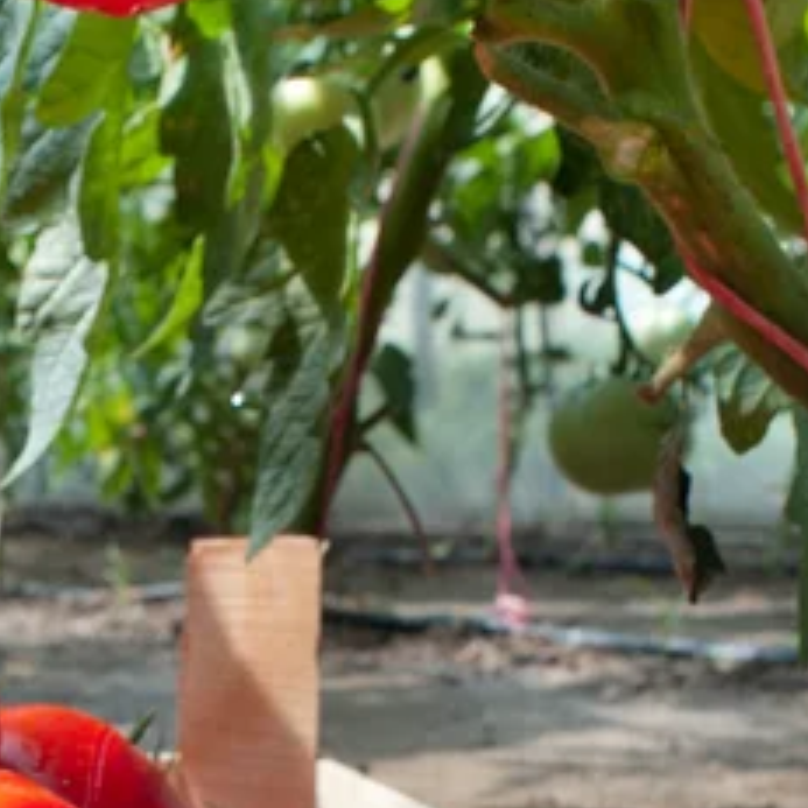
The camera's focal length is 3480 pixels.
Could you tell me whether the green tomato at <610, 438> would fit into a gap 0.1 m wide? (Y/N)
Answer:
Y.
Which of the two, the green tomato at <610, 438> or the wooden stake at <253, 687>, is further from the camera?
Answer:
The green tomato.
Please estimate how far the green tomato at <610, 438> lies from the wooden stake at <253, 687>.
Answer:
Approx. 0.70 m.
